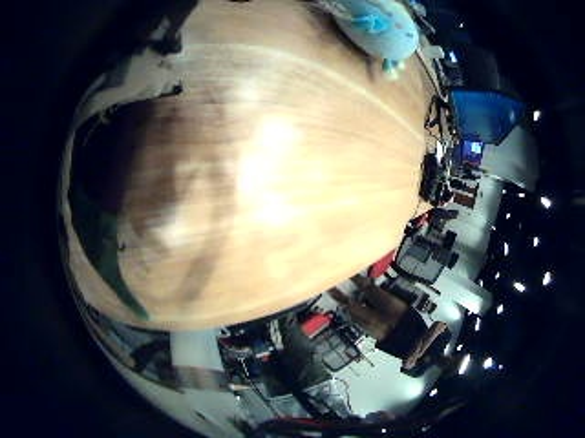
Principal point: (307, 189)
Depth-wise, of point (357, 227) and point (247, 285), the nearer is point (247, 285).
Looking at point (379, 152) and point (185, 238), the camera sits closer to point (185, 238).
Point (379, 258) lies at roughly 31 centimetres from the camera.
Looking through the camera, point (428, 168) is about 42 centimetres away.
